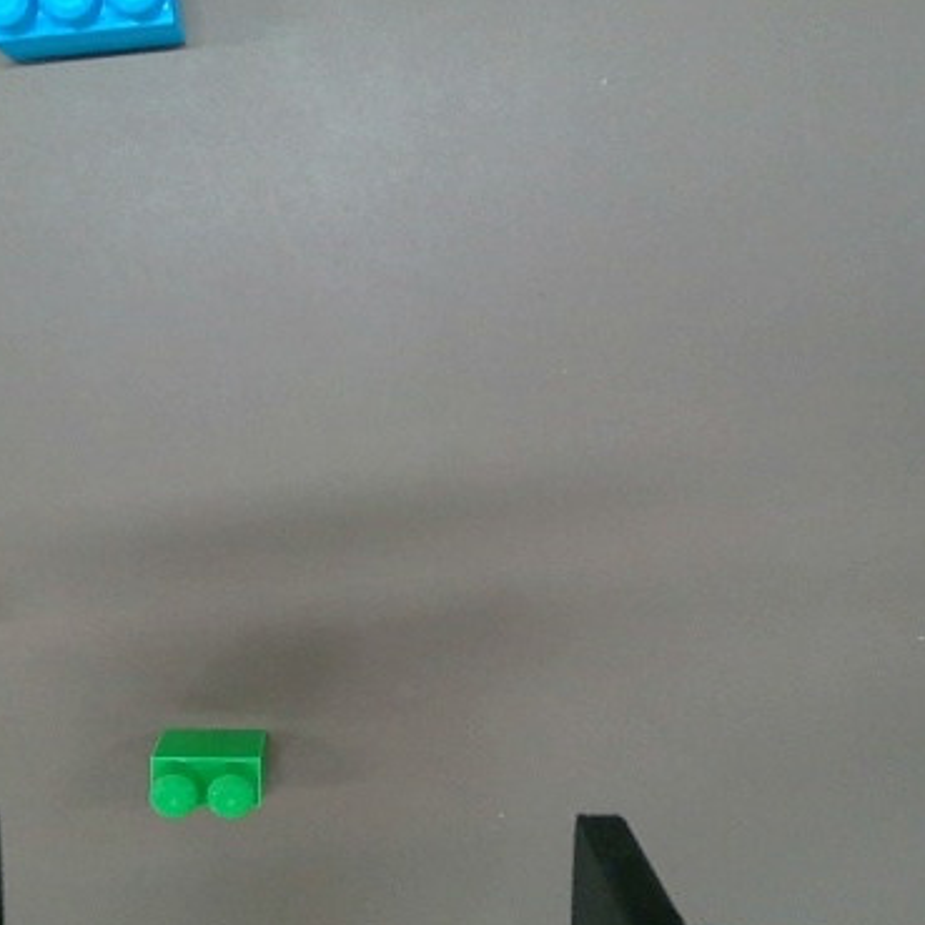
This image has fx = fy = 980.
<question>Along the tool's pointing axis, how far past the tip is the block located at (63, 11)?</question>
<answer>About 324 mm.</answer>
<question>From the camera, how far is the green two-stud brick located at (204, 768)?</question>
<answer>The green two-stud brick located at (204, 768) sits about 545 mm away.</answer>
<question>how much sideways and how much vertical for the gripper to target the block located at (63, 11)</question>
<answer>Shift it 130 mm left and 255 mm up.</answer>
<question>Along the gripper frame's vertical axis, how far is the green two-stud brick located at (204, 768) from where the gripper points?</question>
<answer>For the arm to point straight at the green two-stud brick located at (204, 768), its up/down shift in the gripper's own frame is 140 mm down.</answer>
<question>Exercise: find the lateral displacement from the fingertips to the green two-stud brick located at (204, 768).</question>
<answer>Around 74 mm left.</answer>
